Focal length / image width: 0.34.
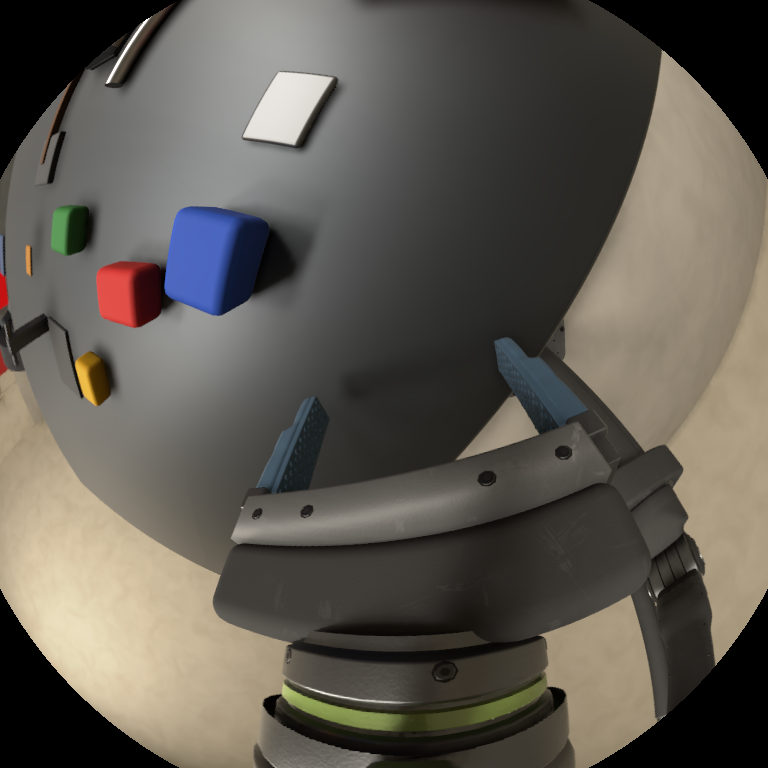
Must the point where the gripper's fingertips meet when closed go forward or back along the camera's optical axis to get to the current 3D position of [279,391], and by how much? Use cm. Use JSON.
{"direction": "forward", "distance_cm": 3.1}

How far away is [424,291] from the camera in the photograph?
144mm

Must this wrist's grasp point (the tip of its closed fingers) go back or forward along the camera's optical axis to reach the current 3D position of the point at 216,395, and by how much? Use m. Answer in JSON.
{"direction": "forward", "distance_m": 0.037}

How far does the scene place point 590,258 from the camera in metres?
0.121

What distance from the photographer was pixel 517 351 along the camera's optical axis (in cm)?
11.9

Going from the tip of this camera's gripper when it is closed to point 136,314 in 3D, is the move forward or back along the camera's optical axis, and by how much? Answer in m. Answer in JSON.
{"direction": "back", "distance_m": 0.034}

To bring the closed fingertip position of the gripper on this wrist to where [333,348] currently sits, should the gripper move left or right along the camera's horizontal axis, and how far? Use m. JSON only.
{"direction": "left", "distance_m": 0.046}

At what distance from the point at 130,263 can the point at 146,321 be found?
50mm

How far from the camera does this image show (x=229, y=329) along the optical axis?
16.0 cm

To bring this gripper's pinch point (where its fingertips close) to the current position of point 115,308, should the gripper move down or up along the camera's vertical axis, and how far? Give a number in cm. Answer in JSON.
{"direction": "up", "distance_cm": 5.5}

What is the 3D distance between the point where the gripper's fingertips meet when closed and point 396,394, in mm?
30

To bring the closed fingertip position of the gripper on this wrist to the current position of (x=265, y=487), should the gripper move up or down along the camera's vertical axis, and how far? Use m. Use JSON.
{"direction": "down", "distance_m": 0.044}

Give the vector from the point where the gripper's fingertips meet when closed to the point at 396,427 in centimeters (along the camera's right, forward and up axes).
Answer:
(-0.3, 4.4, -3.4)

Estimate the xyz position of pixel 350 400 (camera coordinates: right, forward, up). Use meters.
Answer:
(-0.024, 0.187, -0.012)

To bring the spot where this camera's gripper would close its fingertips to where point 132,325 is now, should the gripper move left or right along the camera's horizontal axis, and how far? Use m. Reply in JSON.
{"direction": "left", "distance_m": 0.193}

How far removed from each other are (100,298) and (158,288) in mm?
58

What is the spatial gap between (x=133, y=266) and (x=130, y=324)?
0.042m

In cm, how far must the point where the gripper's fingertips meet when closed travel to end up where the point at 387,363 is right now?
2.3

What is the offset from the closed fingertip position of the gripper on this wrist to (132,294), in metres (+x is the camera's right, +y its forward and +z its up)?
(-0.183, -0.043, 0.060)

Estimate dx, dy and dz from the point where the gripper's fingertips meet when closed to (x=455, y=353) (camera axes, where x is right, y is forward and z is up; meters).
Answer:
(0.033, 0.010, 0.019)
